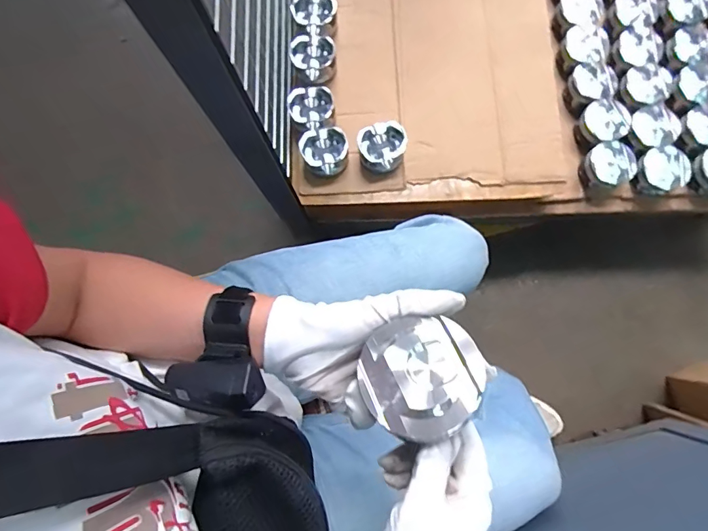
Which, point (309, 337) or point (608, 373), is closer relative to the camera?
point (309, 337)

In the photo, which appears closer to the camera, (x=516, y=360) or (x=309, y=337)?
(x=309, y=337)

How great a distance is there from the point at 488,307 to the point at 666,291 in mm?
403

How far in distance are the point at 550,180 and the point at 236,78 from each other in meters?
0.575

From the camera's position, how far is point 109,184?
1116 millimetres

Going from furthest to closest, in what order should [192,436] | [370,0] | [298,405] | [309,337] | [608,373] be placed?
[608,373], [370,0], [298,405], [309,337], [192,436]

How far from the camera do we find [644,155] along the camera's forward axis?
2.735 ft

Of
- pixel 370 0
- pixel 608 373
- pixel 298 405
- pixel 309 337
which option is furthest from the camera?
pixel 608 373

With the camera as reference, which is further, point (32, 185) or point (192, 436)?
point (32, 185)

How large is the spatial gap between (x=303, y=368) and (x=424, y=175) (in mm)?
584

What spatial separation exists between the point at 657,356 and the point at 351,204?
0.788 metres

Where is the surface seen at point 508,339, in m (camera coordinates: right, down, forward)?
(0.372, 0.178, 1.061)

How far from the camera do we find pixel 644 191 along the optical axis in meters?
0.869

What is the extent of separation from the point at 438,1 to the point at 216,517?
100.5 centimetres

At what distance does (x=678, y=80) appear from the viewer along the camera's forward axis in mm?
874

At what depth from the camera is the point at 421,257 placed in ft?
1.785

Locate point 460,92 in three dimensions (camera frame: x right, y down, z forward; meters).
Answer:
(0.214, -0.348, 0.884)

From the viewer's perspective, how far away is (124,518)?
0.235 m

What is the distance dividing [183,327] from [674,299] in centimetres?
109.2

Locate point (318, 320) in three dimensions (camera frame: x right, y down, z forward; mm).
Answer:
(-27, 41, 333)

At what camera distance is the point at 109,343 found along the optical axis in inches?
13.78

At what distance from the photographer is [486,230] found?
3.474ft

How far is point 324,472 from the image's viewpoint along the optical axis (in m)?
0.469
